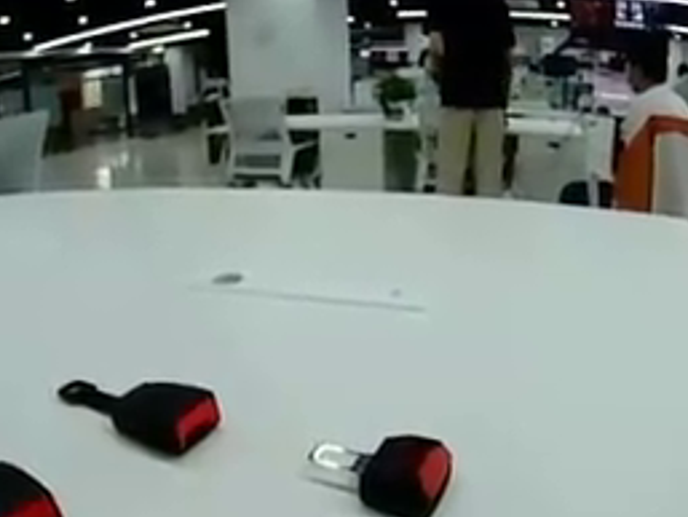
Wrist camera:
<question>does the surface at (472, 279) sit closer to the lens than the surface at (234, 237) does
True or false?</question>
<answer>True</answer>
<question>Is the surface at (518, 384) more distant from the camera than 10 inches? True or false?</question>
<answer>True</answer>
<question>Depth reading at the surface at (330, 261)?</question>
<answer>30.4 inches</answer>
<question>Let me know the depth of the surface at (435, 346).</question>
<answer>20.4 inches</answer>
